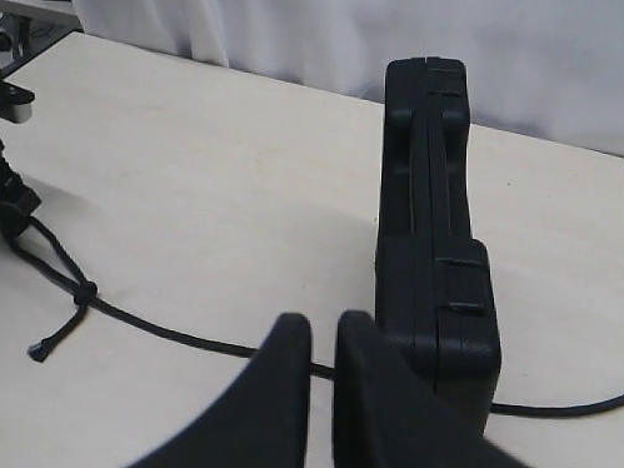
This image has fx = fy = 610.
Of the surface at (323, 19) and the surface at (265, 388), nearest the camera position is the surface at (265, 388).
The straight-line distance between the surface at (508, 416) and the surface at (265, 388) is 0.454 metres.
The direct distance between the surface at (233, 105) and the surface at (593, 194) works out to 0.441 metres.
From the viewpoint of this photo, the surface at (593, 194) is 0.658 metres away.
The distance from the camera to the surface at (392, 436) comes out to 0.074 metres.
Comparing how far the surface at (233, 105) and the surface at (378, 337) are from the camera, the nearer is the surface at (378, 337).
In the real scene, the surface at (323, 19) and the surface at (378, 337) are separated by 0.693 metres, point to point.
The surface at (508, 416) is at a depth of 0.493 metres.
